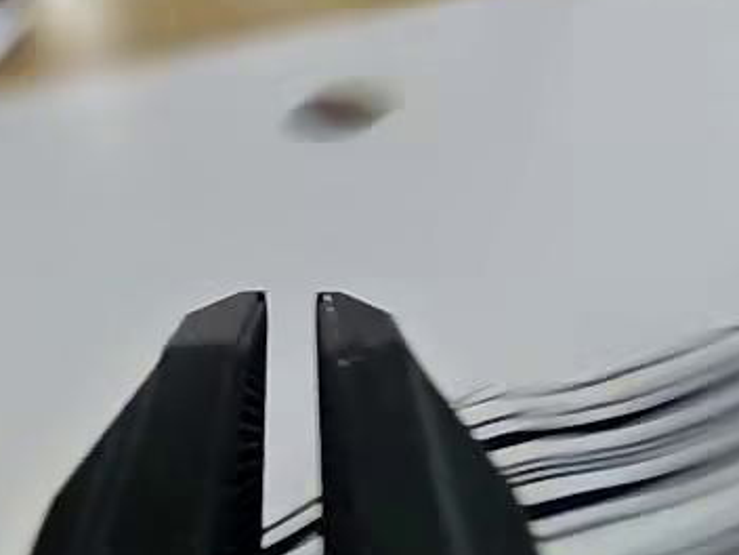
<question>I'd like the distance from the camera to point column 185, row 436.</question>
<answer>About 6.4 centimetres.</answer>
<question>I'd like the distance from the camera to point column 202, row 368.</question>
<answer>About 7.2 centimetres.</answer>
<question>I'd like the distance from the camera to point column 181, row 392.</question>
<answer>About 6.8 centimetres.</answer>
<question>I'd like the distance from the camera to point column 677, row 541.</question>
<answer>About 15.5 centimetres.</answer>
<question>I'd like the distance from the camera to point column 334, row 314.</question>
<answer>About 8.5 centimetres.</answer>
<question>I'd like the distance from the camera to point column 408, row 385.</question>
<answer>About 7.0 centimetres.</answer>
